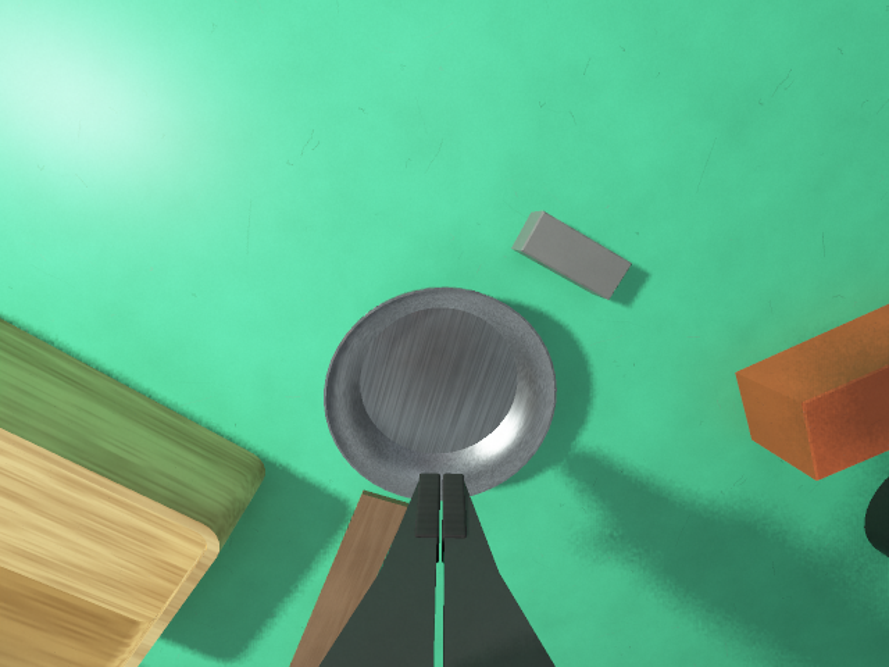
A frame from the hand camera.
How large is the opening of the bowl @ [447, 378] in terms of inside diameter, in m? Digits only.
0.11
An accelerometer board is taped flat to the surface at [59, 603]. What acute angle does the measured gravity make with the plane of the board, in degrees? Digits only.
0
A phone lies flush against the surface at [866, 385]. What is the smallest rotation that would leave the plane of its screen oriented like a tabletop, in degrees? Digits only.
1
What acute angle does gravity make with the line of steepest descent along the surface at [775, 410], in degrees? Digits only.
0
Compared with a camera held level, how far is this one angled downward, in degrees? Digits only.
74
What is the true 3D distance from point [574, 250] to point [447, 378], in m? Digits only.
0.09
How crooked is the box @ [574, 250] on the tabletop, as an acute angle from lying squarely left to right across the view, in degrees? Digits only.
28
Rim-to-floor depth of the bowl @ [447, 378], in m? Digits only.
0.02
